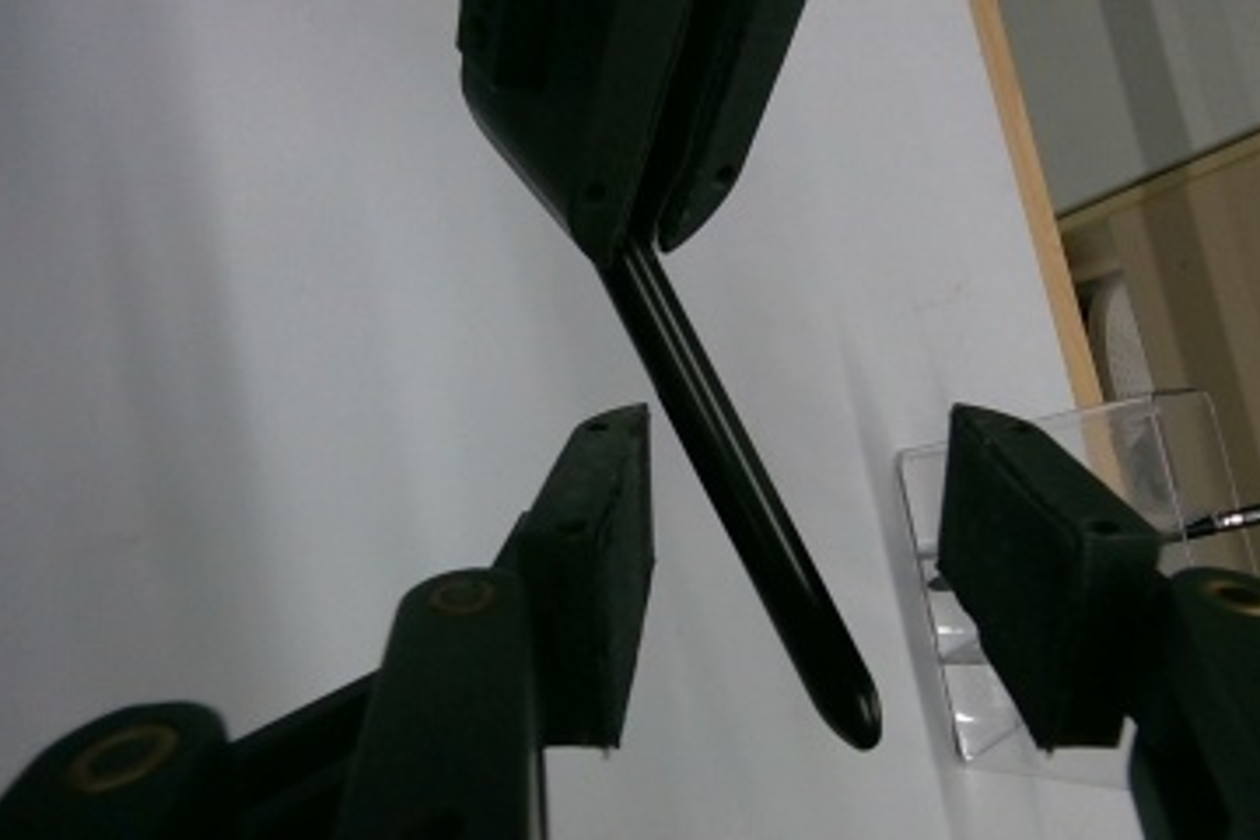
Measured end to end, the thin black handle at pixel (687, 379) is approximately 63mm.
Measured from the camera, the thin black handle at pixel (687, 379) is 90mm away.
